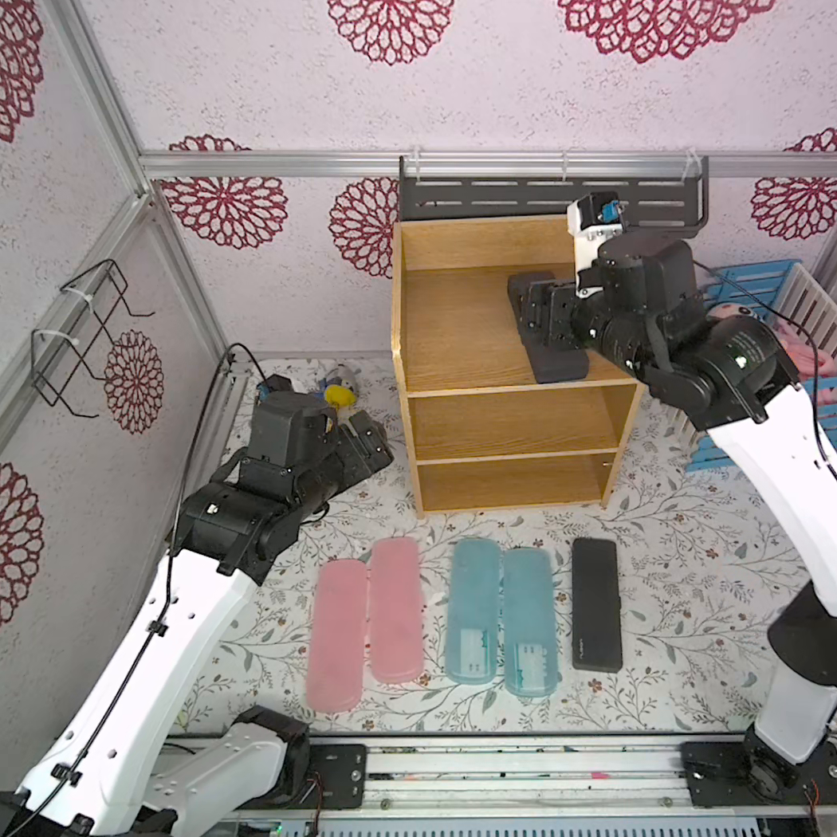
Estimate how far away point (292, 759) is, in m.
0.661
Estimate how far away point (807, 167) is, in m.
0.957
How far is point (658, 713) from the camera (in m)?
0.809
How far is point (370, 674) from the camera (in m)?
0.835
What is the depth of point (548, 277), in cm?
57.3
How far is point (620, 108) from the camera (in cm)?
90.7
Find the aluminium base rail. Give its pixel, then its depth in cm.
(603, 782), 76.0 cm
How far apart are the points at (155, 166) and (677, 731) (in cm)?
114.5
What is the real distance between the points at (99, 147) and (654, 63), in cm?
82.9
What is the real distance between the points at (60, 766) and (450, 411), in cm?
63.6
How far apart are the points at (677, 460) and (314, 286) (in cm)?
76.1
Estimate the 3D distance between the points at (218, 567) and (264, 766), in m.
0.295
